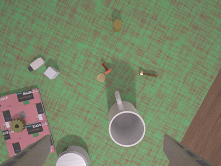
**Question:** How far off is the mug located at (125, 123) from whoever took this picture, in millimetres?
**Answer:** 386

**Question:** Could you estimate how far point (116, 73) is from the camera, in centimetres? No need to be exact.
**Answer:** 38

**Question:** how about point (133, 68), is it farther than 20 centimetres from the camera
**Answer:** Yes

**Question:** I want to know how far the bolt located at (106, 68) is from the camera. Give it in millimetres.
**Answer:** 365

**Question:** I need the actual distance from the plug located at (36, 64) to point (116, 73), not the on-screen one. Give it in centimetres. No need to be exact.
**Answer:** 20

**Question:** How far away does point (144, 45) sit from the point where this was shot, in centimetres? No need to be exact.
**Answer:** 37

